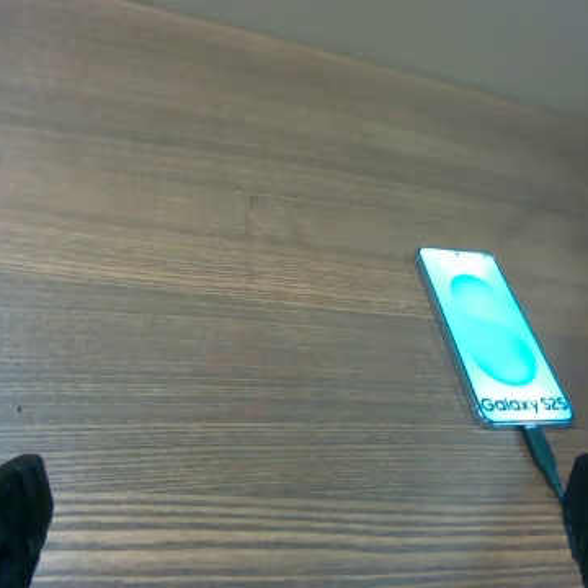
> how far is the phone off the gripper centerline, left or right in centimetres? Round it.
12 right
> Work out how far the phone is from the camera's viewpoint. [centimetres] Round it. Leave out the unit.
34
